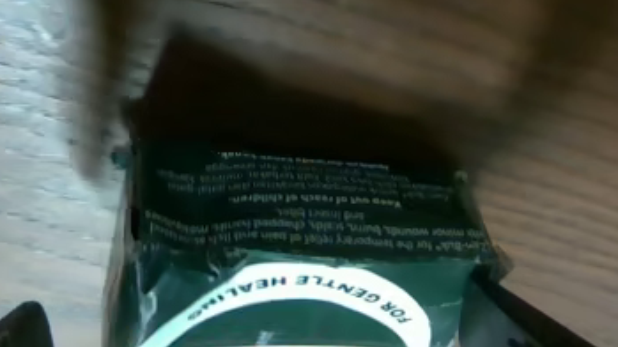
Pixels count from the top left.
Judge whether point [149, 61] lies more than 5.2 centimetres away from the camera.
Yes.
Determine the distance from point [91, 151] to point [303, 11]. Tell me briefly.
Best guess: 4 centimetres.
Let me know whether point [303, 11] is farther from the camera than 12 centimetres.
No.
